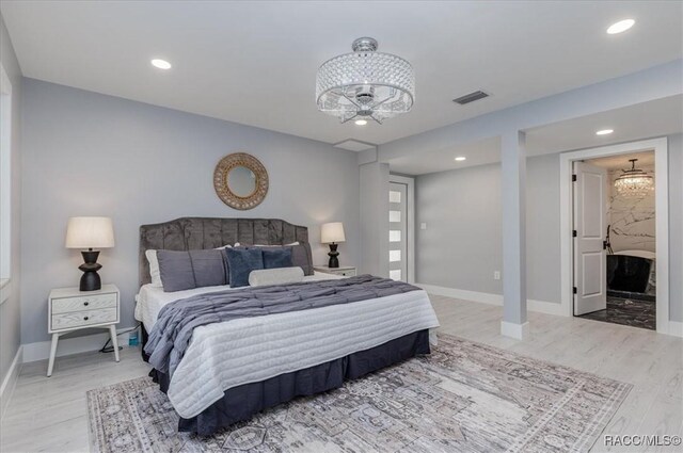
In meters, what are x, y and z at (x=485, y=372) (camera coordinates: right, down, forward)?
(1.16, 1.19, 2.80)

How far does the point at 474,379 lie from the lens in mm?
2668

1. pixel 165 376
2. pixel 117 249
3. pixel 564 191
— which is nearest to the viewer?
pixel 165 376

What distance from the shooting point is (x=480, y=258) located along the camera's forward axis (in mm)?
5633

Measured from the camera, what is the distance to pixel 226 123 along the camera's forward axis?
416 centimetres

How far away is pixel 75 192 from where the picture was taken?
3.22 metres

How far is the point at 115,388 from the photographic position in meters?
2.51

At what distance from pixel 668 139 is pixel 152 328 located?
5.52 meters

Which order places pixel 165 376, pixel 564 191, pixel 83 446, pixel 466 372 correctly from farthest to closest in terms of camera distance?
1. pixel 564 191
2. pixel 466 372
3. pixel 165 376
4. pixel 83 446

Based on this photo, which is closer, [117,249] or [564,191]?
[117,249]

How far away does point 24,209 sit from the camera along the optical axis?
299 centimetres

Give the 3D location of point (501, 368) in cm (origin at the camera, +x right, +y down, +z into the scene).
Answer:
(133, 119, 289)

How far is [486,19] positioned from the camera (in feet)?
7.18

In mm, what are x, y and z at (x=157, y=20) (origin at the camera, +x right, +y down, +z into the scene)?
(-1171, -1310, 2199)

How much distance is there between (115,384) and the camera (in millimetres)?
2588

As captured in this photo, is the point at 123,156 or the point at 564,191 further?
the point at 564,191

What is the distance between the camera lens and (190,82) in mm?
3084

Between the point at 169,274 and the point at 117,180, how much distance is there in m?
1.16

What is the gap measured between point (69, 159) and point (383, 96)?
2.94m

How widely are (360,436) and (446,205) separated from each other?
480 cm

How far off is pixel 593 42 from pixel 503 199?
1684mm

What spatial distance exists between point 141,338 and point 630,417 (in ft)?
12.7

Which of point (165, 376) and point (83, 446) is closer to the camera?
point (83, 446)
